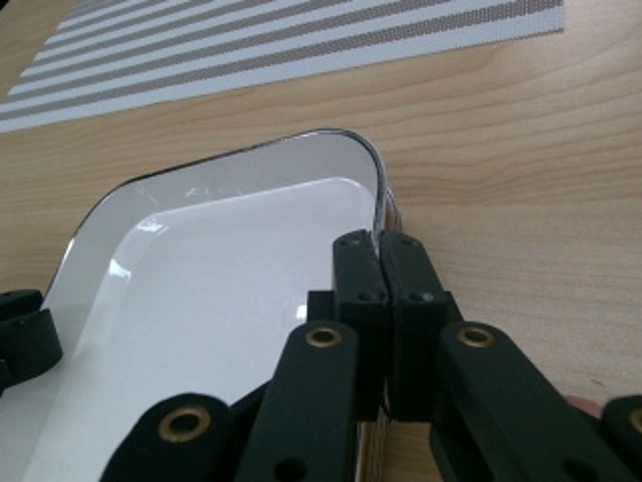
What distance is pixel (x=27, y=65) from the camera at? In cm, please. Reply in plain English.
It's 42.7 cm away.
Guess how far pixel (x=634, y=73) is from the lens. In cm, please. Reply in plain English.
Depth: 15.8 cm.
distance the tray at (x=205, y=292) and pixel (x=634, y=73)
In cm, please. Reply in plain English.
I'd say 18.7 cm.
closer to camera: pixel (x=598, y=115) or pixel (x=612, y=225)? Reply in plain English.
The closer one is pixel (x=612, y=225).
what depth is pixel (x=406, y=250) at
In cm, please. Reply in plain English.
About 9.3 cm.
Is the gap between the camera and the tray at (x=205, y=292) smaller than 15 cm? (yes/no)
No.
Need depth of pixel (x=588, y=302) from the camera. In cm, please. Reply in plain English.
Depth: 12.7 cm.
Find the distance between pixel (x=7, y=382) and the camera. In cm, please. Reply in plain English.
Close to 16.5 cm.
